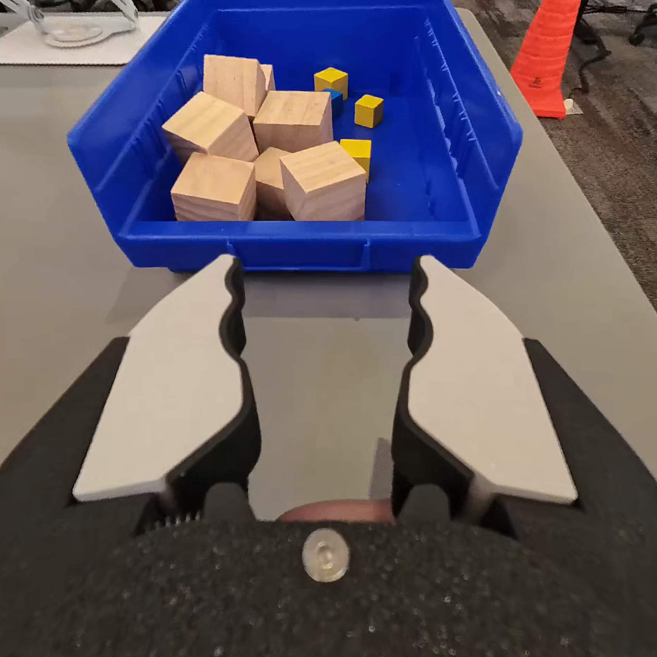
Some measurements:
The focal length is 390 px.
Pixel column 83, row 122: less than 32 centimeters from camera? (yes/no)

Yes

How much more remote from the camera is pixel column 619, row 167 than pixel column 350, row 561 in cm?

133 centimeters

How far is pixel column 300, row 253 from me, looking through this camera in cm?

21 centimeters

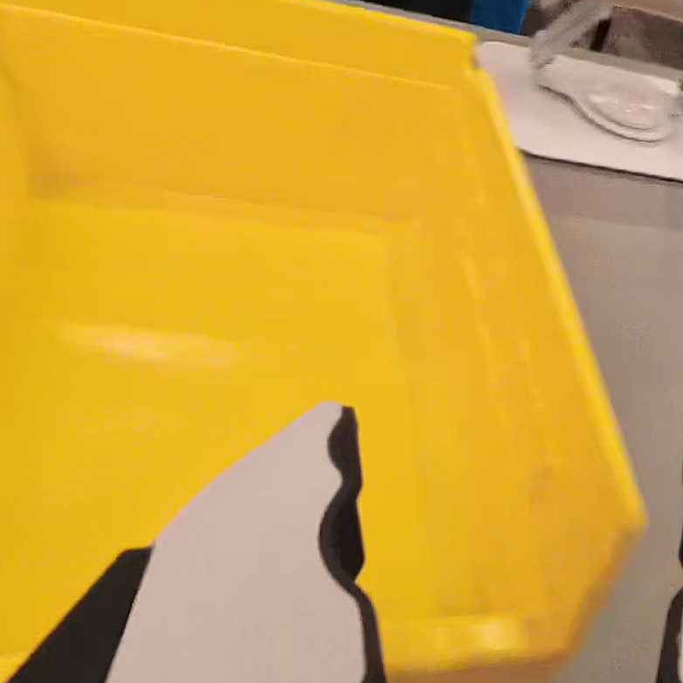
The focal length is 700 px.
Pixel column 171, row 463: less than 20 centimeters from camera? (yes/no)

No

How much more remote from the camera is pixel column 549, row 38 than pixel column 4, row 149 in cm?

16 centimeters

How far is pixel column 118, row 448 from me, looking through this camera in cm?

30 centimeters

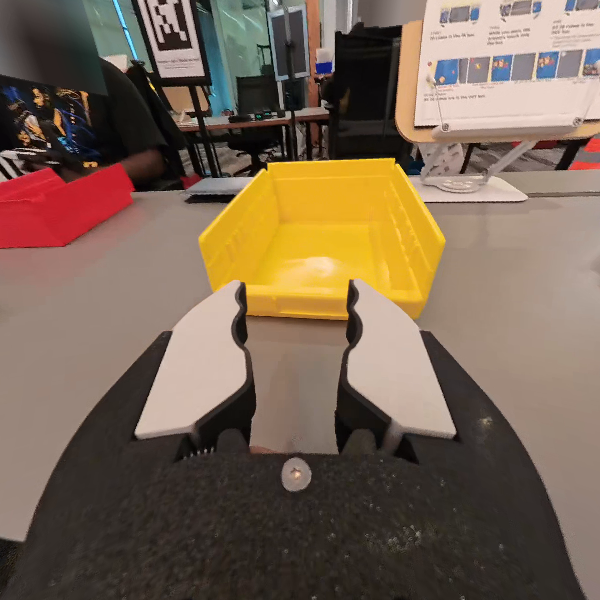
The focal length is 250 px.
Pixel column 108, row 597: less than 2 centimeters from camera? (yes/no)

No

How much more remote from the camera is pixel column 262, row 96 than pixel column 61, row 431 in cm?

251 centimeters

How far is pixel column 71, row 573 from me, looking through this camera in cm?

4 centimeters

